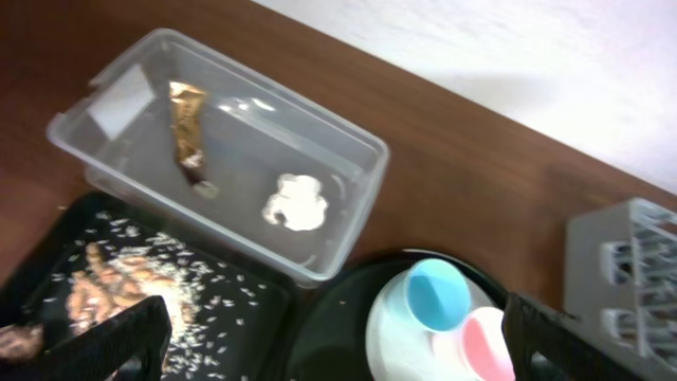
> Which one is closer up, point (657, 102) or point (397, 324)?
[A] point (657, 102)
[B] point (397, 324)
[B]
> Which one is closer up, point (318, 235) or point (186, 17)?
[A] point (186, 17)
[B] point (318, 235)
[B]
> Estimate the distance between the camera and point (432, 345).
[A] 43.6 cm
[B] 95.4 cm
[A]
> Tell me how far into the scene point (49, 155) sits, measured from the camera.
[A] 21.7 cm
[B] 41.9 cm
[B]
> Give the depth of point (24, 103) relative to the camera.
[A] 71.7 cm
[B] 117.5 cm
[C] 43.7 cm
[D] 192.7 cm
[C]
